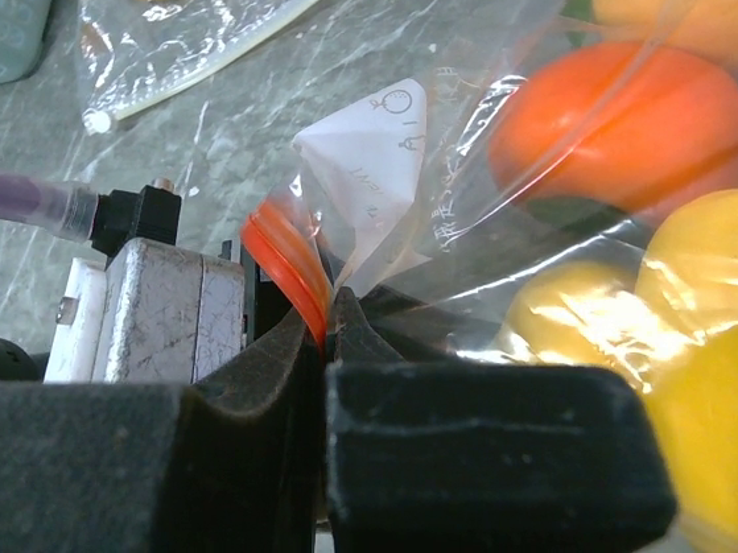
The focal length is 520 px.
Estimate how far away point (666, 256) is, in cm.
15.7
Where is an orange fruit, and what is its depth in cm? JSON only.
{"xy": [659, 137], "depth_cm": 17.0}
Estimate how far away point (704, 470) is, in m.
0.14
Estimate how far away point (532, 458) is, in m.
0.03
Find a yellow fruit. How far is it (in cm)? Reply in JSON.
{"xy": [714, 15], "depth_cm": 17.7}
